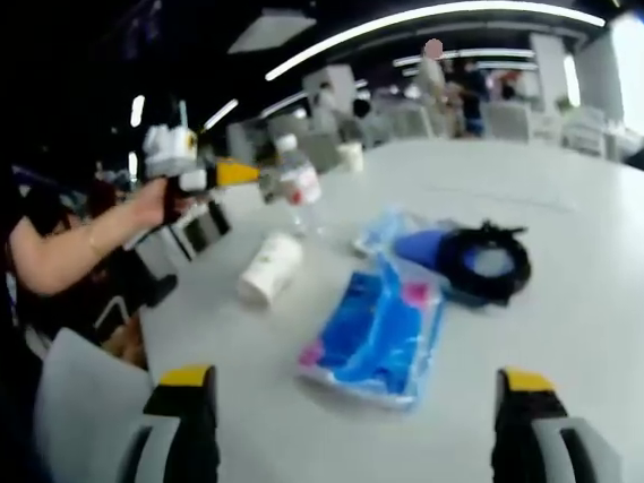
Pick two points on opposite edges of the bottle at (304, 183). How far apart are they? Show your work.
Physical size ≈ 6.2 cm
Opposite edges: (281, 189), (318, 181)
Size in the image = √((318 - 281)² + (189 - 181)²) = 38 px
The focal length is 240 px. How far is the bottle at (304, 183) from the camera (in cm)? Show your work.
Distance from the camera = focal length × physical size / size in the image = 240 × 6.2 / 38 = 39.2 cm
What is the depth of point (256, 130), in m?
4.241
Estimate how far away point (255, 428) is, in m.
0.162
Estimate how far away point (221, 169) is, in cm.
24.9
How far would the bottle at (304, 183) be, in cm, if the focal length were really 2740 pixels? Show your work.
Distance from the camera = focal length × physical size / size in the image = 2740 × 6.2 / 38 = 447.1 cm
